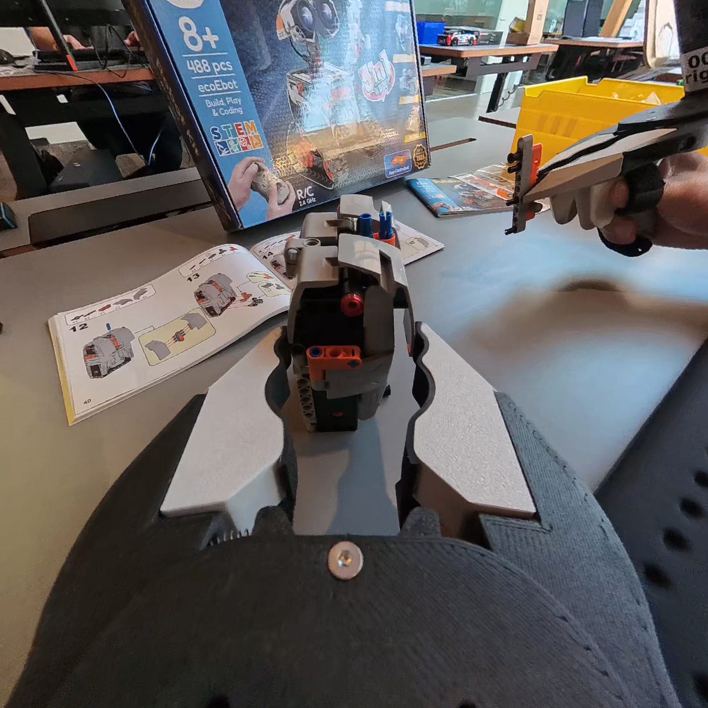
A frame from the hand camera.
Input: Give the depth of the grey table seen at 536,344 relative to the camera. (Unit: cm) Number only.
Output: 24.2
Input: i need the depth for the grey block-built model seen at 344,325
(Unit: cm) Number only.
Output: 12.2
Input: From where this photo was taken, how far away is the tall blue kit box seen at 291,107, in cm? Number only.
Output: 31.8
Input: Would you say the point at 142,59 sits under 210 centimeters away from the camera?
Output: yep
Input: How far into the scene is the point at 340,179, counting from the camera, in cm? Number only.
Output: 37.3
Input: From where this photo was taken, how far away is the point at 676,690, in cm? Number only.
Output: 10.2
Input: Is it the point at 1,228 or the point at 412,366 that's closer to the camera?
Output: point at 412,366
